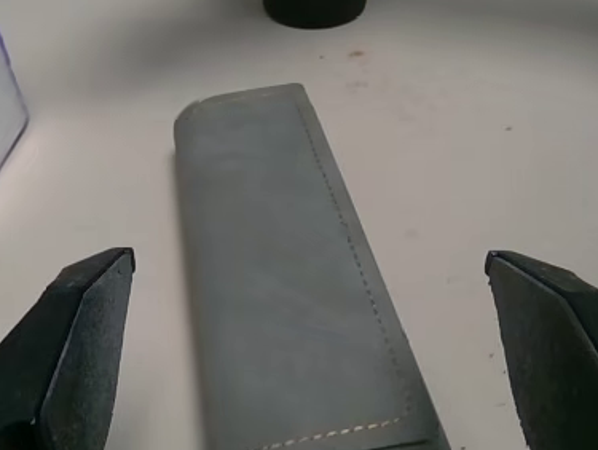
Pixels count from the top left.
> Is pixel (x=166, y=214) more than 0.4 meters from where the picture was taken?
no
